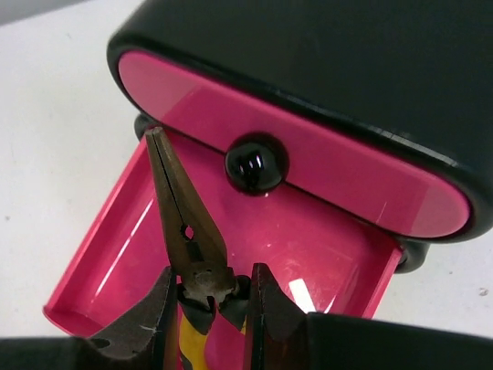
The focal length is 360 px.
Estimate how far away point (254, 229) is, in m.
0.242
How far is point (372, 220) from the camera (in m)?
0.181
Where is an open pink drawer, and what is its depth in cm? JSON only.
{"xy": [114, 247], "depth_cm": 25.2}
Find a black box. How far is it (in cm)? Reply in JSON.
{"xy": [319, 64], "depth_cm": 15.1}
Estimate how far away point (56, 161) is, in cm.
35.6
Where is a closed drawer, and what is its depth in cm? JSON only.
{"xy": [183, 100], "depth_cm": 18.2}
